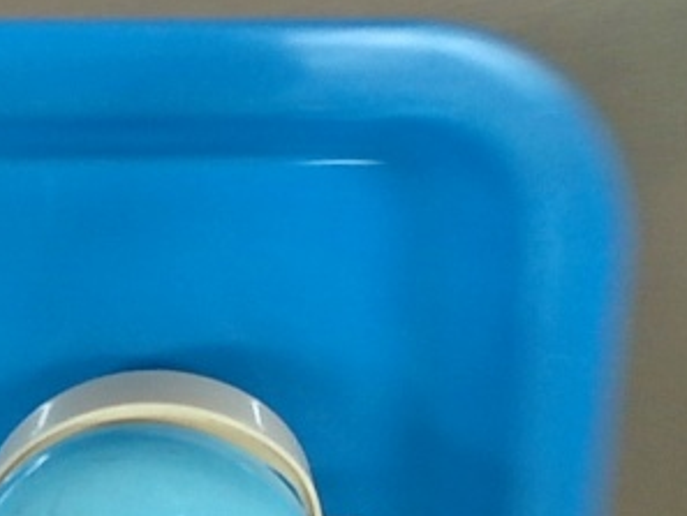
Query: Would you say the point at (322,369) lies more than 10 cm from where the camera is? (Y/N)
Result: Y
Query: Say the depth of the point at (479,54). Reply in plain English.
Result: 13.6 cm, roughly.
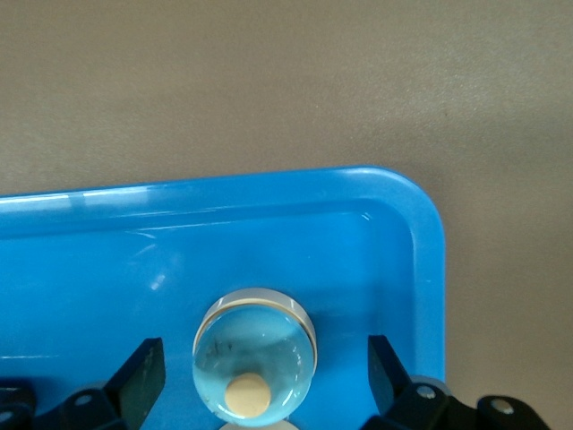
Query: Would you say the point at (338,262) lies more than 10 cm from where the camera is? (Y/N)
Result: Y
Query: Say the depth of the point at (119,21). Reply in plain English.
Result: 16.4 cm, roughly.
